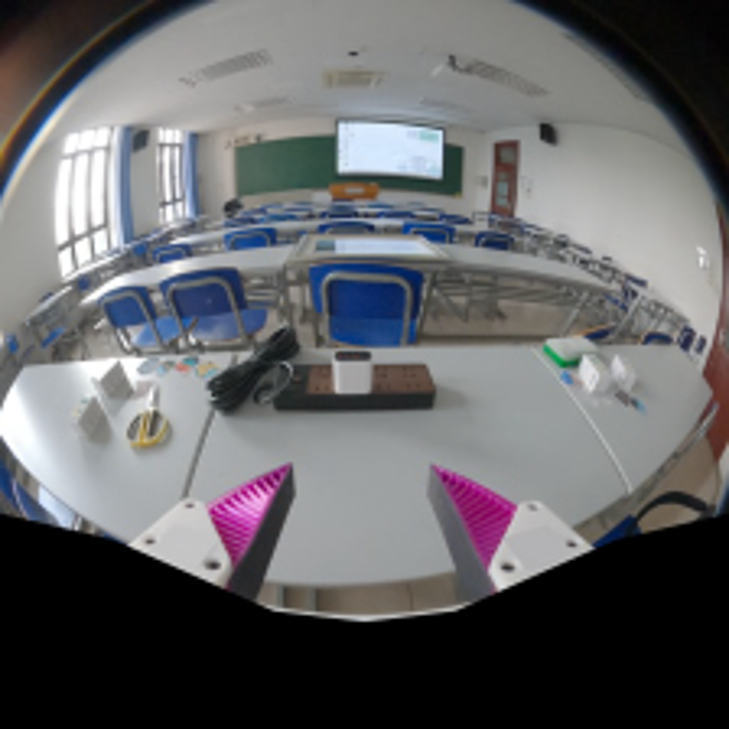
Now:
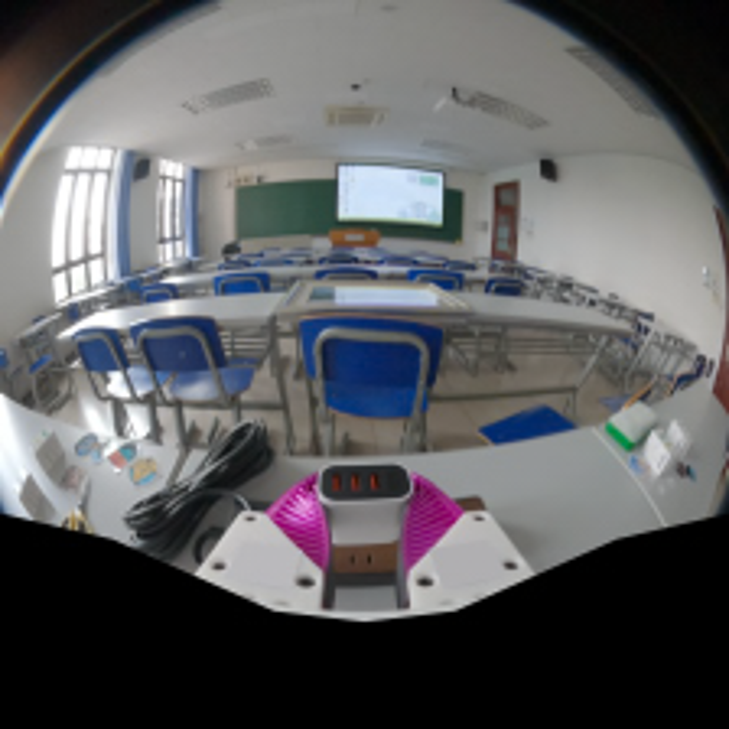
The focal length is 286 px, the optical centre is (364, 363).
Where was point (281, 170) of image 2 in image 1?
[280, 129]
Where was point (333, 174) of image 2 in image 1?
[333, 130]
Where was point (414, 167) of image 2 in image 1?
[414, 124]
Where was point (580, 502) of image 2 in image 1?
[506, 387]
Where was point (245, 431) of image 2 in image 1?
[283, 331]
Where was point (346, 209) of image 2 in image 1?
[346, 164]
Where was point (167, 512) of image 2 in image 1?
[237, 375]
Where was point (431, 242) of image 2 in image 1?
[430, 195]
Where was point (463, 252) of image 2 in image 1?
[462, 205]
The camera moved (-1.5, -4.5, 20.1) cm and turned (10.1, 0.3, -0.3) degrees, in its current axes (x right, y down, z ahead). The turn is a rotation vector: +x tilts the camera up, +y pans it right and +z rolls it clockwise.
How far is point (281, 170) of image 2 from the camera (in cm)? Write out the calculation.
Same point in image 1: (280, 129)
Lens distortion: too large to triangulate
Depth by eye ≈ 522.5 cm
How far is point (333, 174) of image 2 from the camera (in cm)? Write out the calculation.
Same point in image 1: (333, 130)
Lens distortion: too large to triangulate
Depth by eye ≈ 545.7 cm
